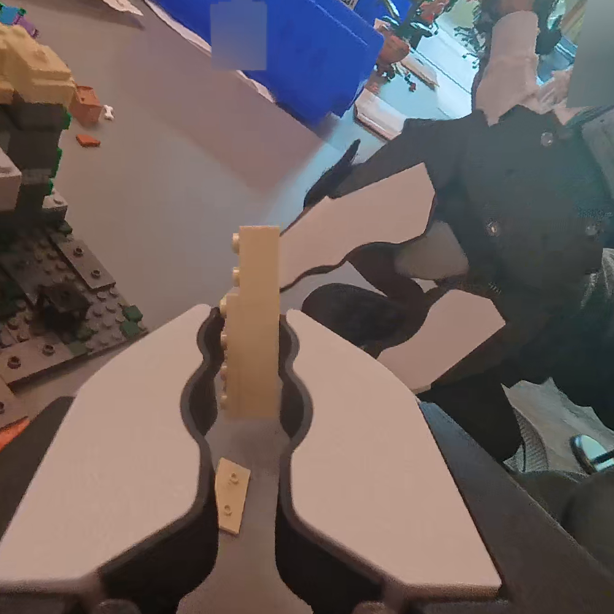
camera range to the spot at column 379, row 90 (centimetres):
100
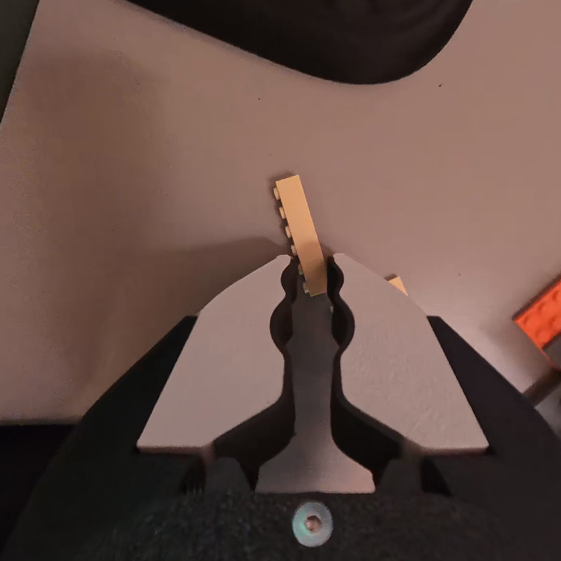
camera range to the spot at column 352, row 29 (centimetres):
12
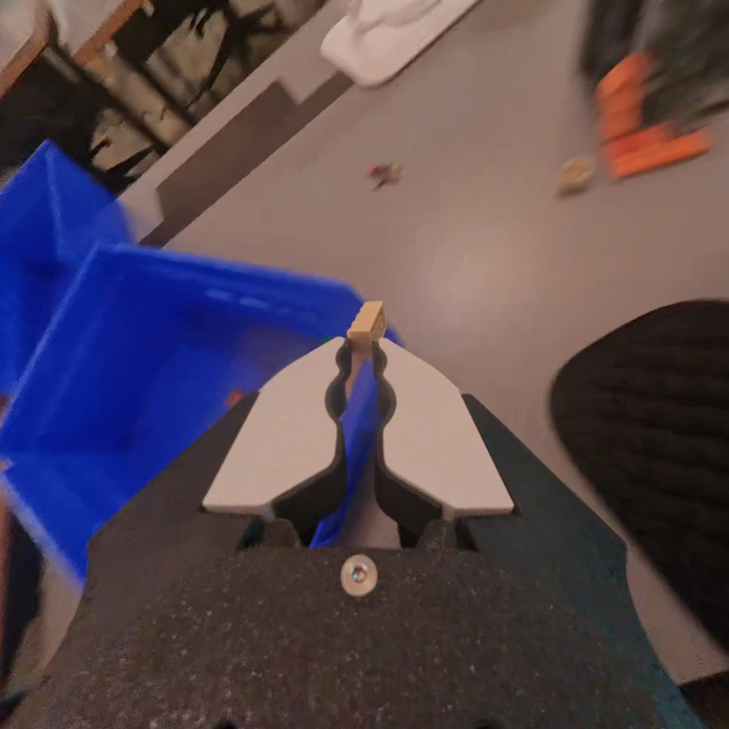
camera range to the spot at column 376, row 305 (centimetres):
15
